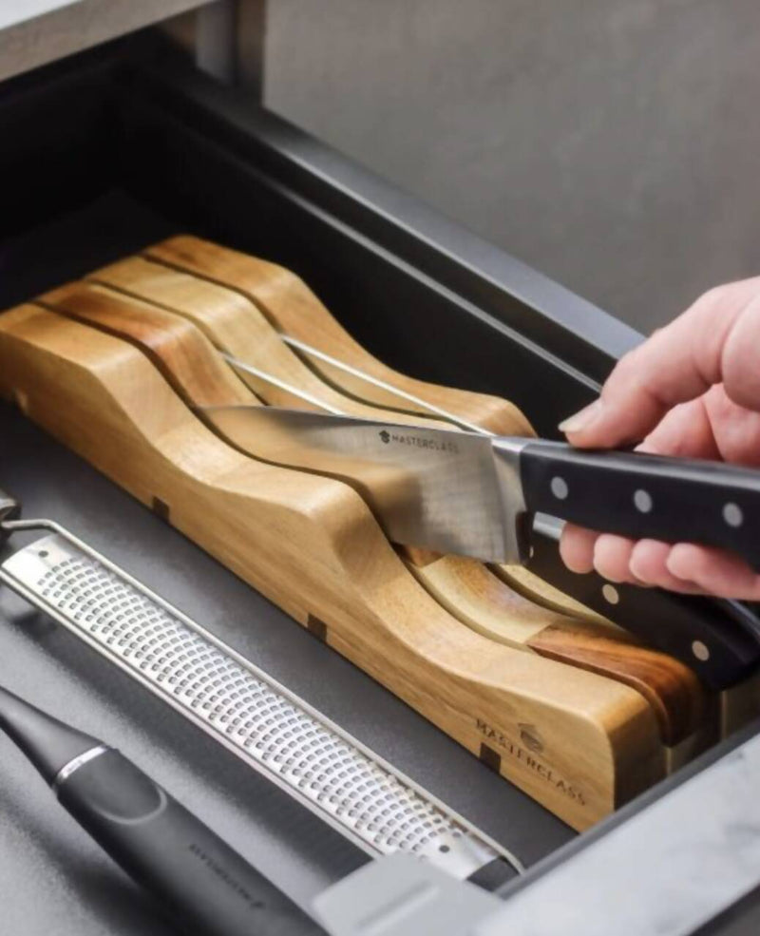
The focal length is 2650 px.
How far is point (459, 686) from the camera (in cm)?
95.2
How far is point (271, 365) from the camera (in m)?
1.09
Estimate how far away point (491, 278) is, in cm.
106.6
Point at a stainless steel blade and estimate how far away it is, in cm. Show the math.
Location: (399, 474)
Endpoints: (202, 409), (522, 517)
Apparent span = sqrt((522 - 202)^2 + (517 - 409)^2) = 338 px
True span ≈ 12.5 cm
Distance = focal length * true span / apparent span = 2650 * 12.5 / 338 = 98.0 cm
